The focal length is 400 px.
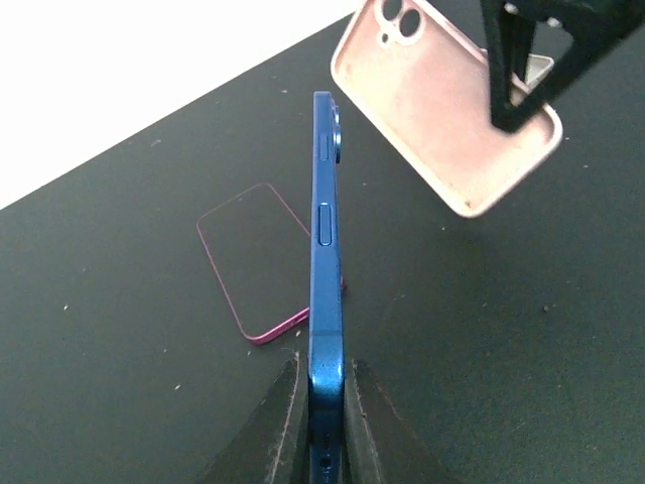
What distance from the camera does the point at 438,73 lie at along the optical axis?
24.0cm

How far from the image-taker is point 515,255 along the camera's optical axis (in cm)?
23.0

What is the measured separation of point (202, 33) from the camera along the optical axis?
1.835 ft

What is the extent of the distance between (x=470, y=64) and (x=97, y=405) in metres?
0.30

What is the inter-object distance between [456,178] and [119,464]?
0.831 ft

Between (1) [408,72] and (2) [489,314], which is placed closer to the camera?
(2) [489,314]

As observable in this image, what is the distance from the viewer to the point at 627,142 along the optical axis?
0.877 ft

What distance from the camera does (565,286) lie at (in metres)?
0.21

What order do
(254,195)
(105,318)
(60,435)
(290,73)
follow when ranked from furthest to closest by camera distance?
1. (290,73)
2. (254,195)
3. (105,318)
4. (60,435)

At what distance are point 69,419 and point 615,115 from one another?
0.43 metres

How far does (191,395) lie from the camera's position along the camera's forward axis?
0.23 m

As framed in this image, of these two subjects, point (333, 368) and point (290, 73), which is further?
point (290, 73)

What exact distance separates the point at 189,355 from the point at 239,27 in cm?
51.9

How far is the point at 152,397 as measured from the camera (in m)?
0.23

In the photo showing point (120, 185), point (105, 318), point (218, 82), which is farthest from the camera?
point (218, 82)

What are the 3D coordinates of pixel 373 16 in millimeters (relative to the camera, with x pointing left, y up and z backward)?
(-33, 151, -260)

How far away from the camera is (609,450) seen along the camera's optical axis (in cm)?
15.4

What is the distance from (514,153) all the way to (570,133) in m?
0.10

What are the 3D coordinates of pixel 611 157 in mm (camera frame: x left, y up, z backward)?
(-192, 58, -261)

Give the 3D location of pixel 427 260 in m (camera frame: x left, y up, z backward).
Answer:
(-0.064, -0.010, -0.246)

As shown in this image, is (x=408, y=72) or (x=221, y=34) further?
(x=221, y=34)

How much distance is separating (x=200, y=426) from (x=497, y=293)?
17.6 cm

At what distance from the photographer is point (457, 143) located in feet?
0.80
